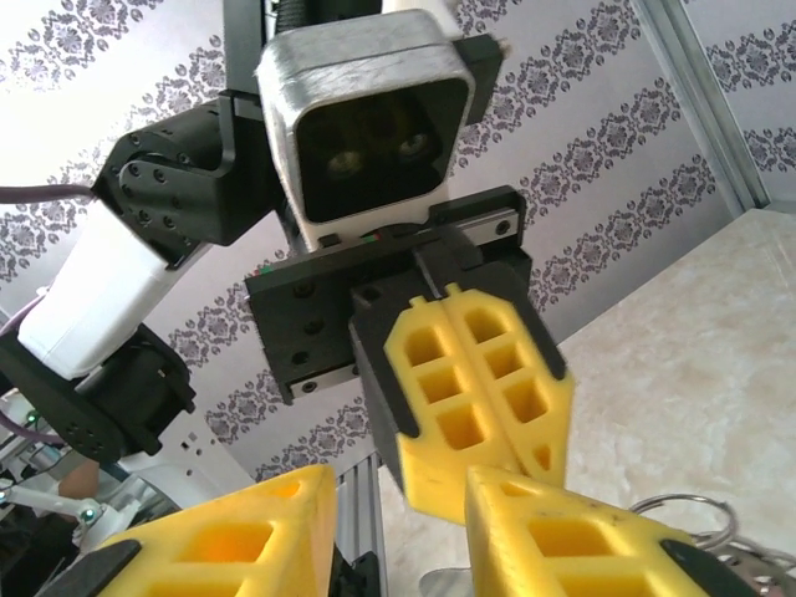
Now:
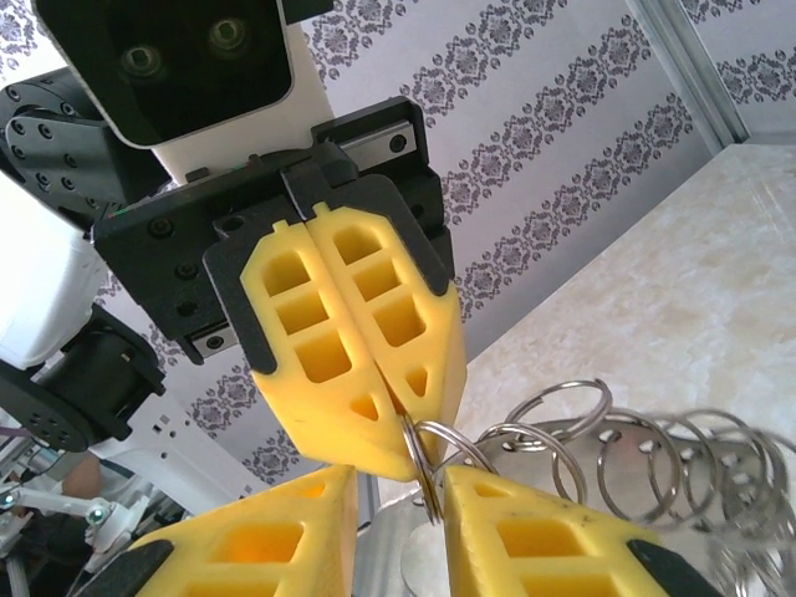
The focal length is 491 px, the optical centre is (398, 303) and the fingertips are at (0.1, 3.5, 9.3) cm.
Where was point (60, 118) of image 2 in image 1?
[174, 165]
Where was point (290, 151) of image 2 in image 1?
[407, 225]
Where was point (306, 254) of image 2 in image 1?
[442, 330]
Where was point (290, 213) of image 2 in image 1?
[424, 289]
